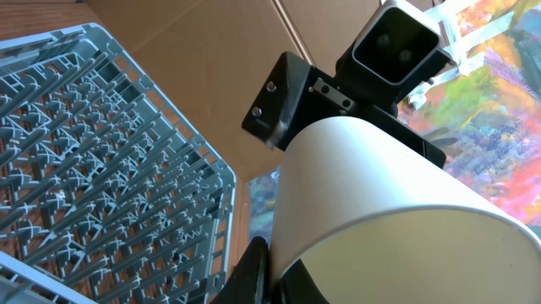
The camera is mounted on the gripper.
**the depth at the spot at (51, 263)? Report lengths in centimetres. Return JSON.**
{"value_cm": 35.6}

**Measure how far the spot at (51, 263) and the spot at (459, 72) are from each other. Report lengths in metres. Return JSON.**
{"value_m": 1.206}

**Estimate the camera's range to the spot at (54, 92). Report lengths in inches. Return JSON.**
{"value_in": 19.1}

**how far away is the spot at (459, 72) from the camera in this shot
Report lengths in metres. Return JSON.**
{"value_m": 0.960}

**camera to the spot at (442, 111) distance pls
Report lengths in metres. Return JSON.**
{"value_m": 1.035}

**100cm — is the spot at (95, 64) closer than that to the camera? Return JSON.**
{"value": true}

